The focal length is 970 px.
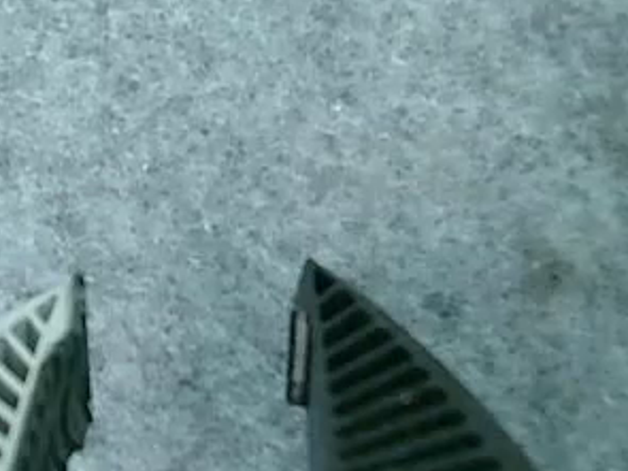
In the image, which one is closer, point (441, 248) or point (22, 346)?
point (22, 346)

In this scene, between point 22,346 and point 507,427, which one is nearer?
point 22,346

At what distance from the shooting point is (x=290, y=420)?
5.78 inches

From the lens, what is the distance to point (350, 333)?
11.9 centimetres

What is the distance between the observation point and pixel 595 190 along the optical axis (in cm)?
14.7

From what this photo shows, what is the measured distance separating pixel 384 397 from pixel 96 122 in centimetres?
6.0

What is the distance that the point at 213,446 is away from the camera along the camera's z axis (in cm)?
14.6

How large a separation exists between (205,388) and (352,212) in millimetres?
34

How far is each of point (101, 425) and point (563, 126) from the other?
8.0 centimetres

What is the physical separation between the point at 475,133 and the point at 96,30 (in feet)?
0.186

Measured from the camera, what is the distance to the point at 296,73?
0.140m

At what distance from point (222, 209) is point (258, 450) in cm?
3.6

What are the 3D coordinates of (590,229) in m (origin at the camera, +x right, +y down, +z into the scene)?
(0.039, -0.001, 0.148)

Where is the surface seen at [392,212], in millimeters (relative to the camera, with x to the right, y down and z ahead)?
(11, -3, 144)

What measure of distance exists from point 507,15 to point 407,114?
0.020 metres

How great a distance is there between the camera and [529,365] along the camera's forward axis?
0.491 feet

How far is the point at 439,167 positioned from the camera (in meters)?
0.144

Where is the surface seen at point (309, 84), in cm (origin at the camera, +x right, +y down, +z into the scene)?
(-0.1, -2.2, 14.0)

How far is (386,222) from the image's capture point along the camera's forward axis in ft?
0.473

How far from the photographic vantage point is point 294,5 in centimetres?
13.9
